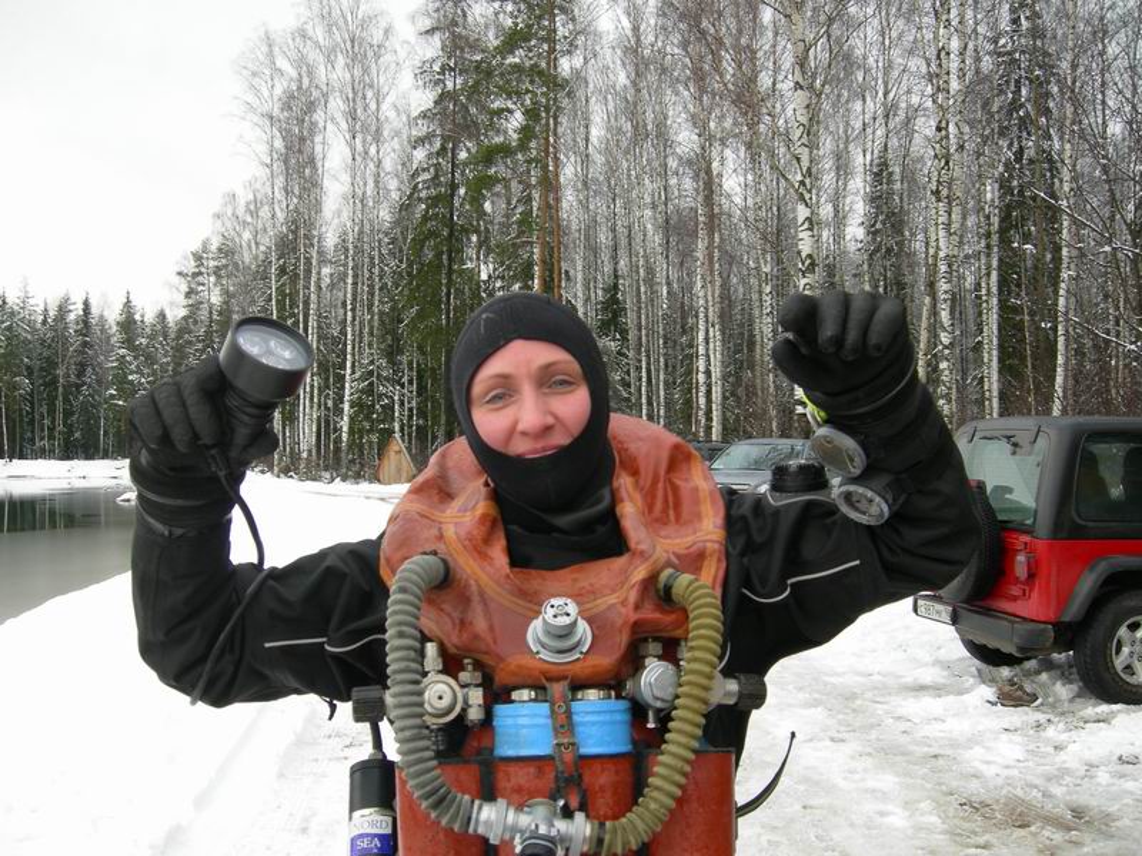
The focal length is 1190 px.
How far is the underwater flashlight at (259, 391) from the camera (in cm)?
113.0
